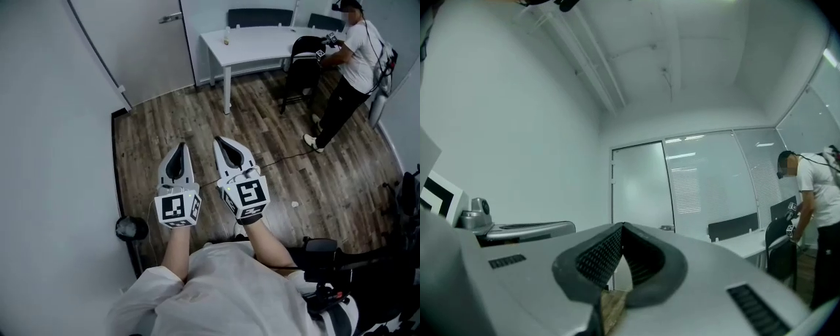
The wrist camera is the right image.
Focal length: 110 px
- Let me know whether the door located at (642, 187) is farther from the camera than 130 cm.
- Yes.
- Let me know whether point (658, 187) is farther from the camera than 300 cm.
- No.
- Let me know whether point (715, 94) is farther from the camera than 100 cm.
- Yes.
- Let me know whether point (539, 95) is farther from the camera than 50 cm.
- Yes.
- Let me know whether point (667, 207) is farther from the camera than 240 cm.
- No.
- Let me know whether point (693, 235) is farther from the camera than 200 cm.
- No.
